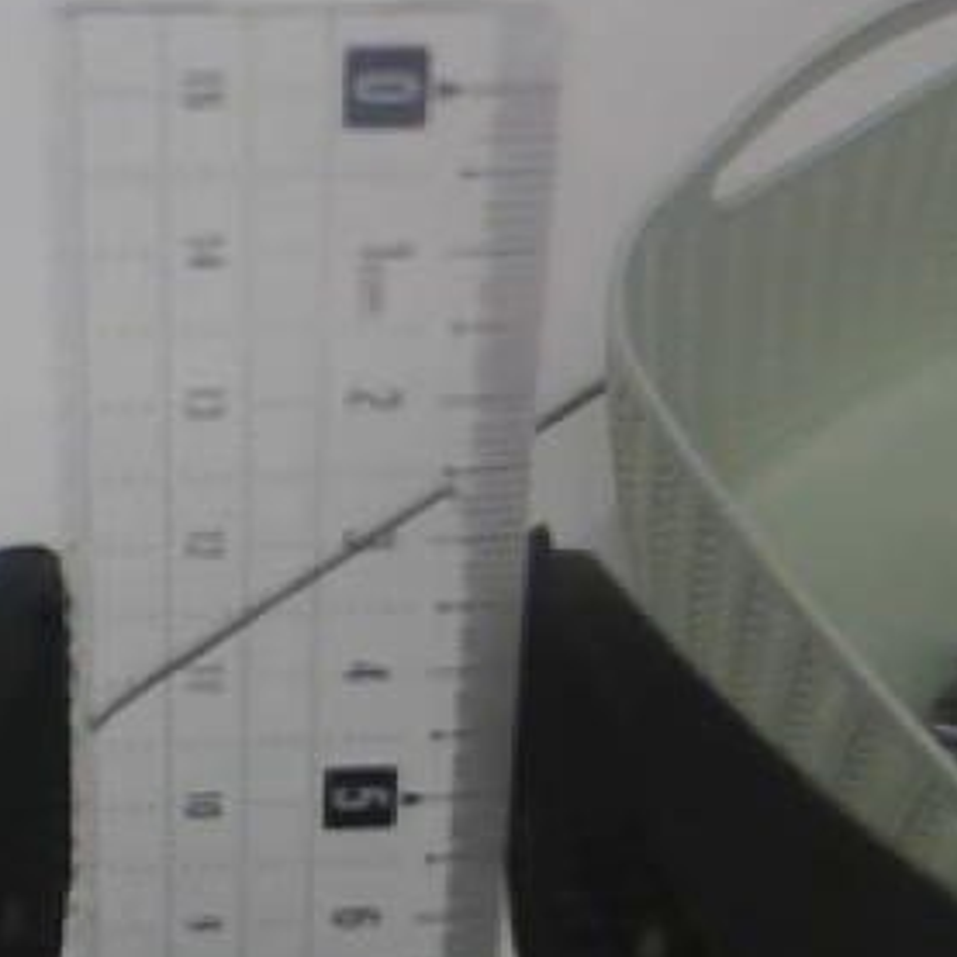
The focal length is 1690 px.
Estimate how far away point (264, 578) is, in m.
0.115
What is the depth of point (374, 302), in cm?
10.9
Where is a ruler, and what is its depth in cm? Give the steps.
Pixel: (302, 195)
Opposite edges: (74, 557), (519, 557)
Size in the image = 519 - 74 = 445 px
Physical size ≈ 3.1 cm
Distance = focal length · physical size / size in the image = 1690 · 3.1 / 445 = 11.8 cm
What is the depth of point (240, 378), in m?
0.110
